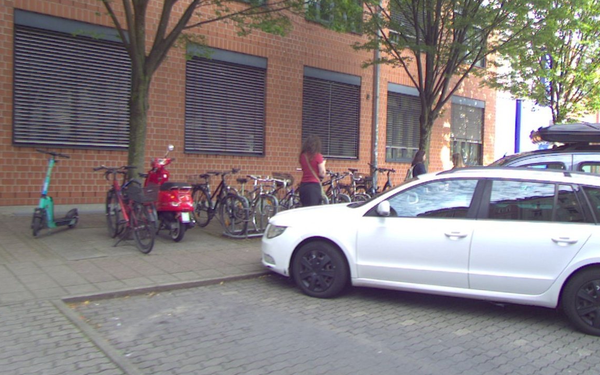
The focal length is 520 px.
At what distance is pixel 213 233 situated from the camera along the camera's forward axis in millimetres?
8797

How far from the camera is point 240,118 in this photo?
13276 mm

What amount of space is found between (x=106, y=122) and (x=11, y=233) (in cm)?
383

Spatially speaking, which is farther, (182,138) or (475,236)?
(182,138)

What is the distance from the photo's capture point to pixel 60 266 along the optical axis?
6.04 metres

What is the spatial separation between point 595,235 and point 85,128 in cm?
948

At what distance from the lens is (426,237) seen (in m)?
5.29

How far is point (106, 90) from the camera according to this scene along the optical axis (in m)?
11.1

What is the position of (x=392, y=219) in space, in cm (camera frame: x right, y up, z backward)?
(98, -32, -546)

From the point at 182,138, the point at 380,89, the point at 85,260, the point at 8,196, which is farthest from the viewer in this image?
the point at 380,89

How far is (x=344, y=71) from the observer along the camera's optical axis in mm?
15504

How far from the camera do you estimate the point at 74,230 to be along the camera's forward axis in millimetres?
8179

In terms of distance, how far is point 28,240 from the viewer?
7.37m

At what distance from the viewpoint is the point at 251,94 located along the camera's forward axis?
15062 mm

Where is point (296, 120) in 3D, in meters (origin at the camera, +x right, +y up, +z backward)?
(-0.08, 1.79, -14.40)

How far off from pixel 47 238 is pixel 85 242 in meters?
0.66

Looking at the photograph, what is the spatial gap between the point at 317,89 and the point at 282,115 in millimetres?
1597

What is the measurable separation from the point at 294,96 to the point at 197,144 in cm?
325

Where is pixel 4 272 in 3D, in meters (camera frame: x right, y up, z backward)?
(-3.24, -0.90, -5.71)

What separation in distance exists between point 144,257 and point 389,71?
39.4ft

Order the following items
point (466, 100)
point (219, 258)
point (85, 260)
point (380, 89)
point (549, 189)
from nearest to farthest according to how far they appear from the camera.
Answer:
point (549, 189) < point (85, 260) < point (219, 258) < point (380, 89) < point (466, 100)

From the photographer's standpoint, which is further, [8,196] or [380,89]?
[380,89]

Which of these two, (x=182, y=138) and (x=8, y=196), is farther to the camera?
(x=182, y=138)
